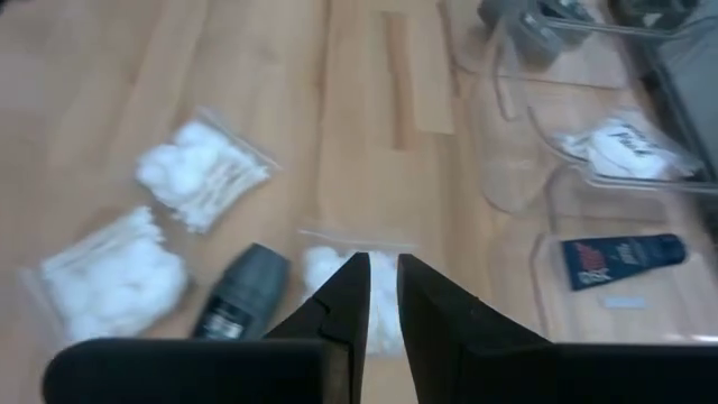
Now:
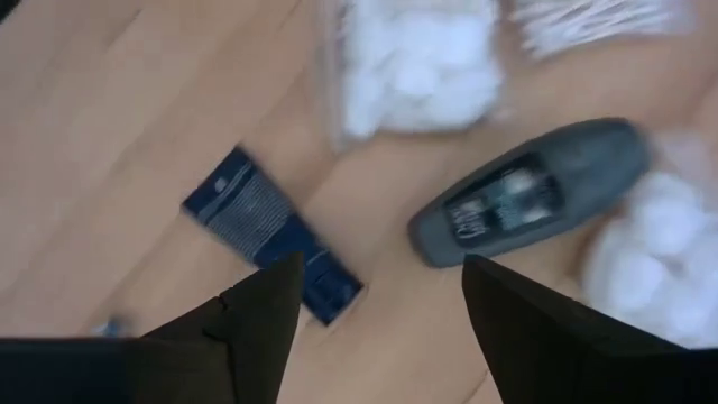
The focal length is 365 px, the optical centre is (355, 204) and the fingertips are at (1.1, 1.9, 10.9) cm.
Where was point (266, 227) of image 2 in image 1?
out of view
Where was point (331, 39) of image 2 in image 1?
[50, 311]
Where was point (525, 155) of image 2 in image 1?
[214, 299]
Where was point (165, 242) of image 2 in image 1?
out of view
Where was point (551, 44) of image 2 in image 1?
[205, 221]
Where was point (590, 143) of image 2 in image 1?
[244, 270]
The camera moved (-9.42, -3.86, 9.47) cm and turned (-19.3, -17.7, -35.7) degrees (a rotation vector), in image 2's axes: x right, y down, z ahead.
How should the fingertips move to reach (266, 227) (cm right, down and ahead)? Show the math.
Match in image 1: out of view, so can't triangulate
Estimated depth ≈ 18.0 cm
Right of the camera = (x − centre x) × depth / focal length = (266 − 355) × 18.0 / 365 = -4.4 cm
Down from the camera = (y − centre y) × depth / focal length = (227 − 204) × 18.0 / 365 = 1.1 cm
From the fingertips = (right, down, depth) − fingertips = (-4.4, 1.1, 18.0) − (1.1, 1.9, 10.9) = (-5.5, -0.8, 7.1) cm
Between the fingers? no
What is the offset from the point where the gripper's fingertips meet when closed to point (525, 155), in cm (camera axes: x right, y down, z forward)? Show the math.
Match in image 1: (214, 299)
Lens distortion: small
With the camera's turn undone = (214, 299) rotated by (19.3, 17.7, 35.7) degrees = (337, 119)
Shift in x = 337 − 525 = -188 px
Pixels from centre = 337 − 355 = -18 px
Depth = (focal length × move right − pixels from centre × move ahead) / shift = (365 × (-9.42) − (-18) × 9.47) / (-188) = (-3438.3 − (-170.46)) / (-188) = -3267.84 / (-188) = 17.4 cm
Right of the camera = (x − centre x) × depth / focal length = (525 − 355) × 17.4 / 365 = 8.1 cm
Down from the camera = (y − centre y) × depth / focal length = (155 − 204) × 17.4 / 365 = -2.3 cm
From the fingertips = (right, down, depth) − fingertips = (8.1, -2.3, 17.4) − (1.1, 1.9, 10.9) = (7.0, -4.2, 6.5) cm
Between the fingers? no
